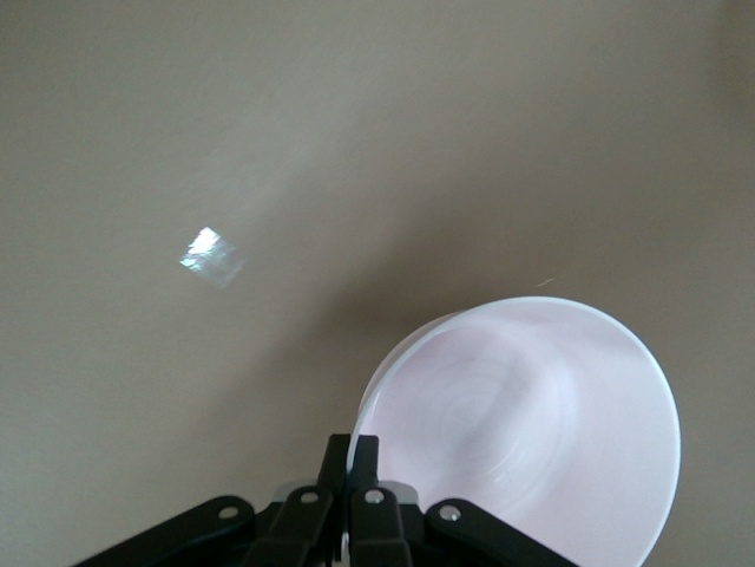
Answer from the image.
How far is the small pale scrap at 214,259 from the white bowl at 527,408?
Around 18.9 cm.
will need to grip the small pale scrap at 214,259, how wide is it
Around 3.1 cm.
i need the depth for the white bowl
Around 20.4 cm.
